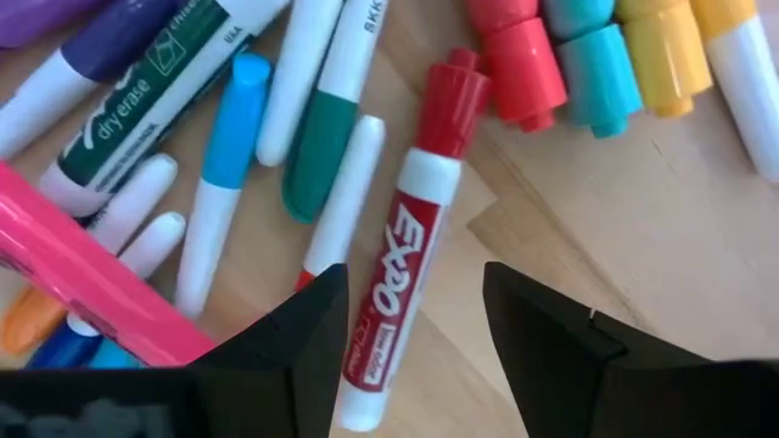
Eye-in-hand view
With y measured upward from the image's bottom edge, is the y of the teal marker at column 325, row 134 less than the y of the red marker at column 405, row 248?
no

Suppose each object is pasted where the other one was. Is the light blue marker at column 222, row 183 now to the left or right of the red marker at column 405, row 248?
right

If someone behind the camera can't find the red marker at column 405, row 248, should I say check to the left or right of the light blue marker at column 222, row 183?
right

